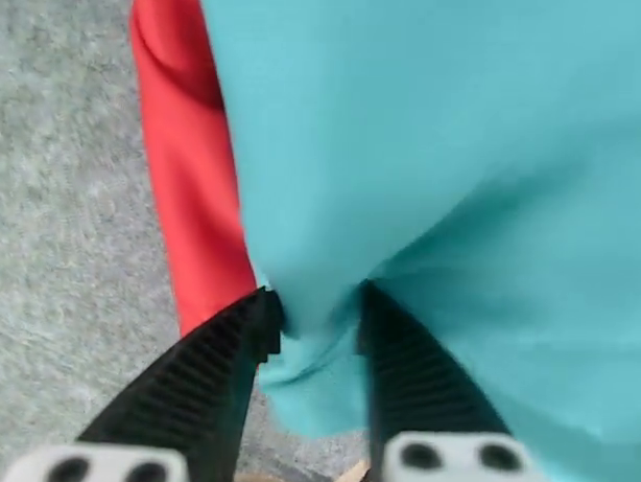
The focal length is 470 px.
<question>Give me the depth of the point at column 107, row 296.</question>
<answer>183 mm</answer>
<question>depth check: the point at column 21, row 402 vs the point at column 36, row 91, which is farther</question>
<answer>the point at column 21, row 402</answer>
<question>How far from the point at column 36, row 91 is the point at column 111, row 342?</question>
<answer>103 mm</answer>
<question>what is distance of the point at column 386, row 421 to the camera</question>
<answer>86 mm</answer>
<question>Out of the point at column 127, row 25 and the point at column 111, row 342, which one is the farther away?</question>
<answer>the point at column 111, row 342</answer>
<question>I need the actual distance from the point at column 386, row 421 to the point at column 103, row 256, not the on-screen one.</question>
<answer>129 mm</answer>
